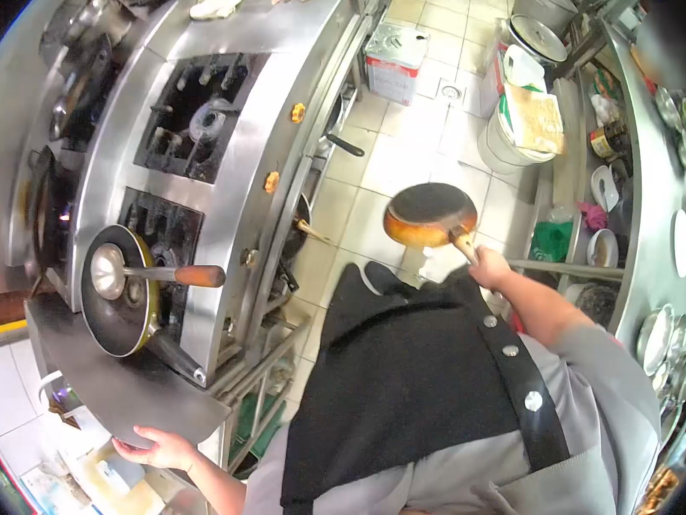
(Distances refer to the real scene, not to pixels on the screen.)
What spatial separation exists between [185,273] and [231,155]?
0.839 feet

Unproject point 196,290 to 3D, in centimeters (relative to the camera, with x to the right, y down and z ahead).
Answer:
(-28.7, 6.3, 45.5)

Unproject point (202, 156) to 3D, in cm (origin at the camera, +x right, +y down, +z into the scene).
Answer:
(-27.9, -20.4, 44.6)

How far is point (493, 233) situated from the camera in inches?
44.33

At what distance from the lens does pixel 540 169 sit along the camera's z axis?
94.8 centimetres

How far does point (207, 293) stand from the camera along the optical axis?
0.454 meters

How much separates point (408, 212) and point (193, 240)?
528mm

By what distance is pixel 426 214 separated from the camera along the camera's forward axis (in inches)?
25.79

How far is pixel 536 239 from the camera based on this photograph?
913 mm

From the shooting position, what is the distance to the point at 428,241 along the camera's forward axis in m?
0.633

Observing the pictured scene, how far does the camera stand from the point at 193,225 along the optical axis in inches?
17.72

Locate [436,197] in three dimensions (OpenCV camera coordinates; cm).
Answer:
(25.8, -16.7, 68.6)

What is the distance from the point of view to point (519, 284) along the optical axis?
0.403m

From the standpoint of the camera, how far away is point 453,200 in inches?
25.68
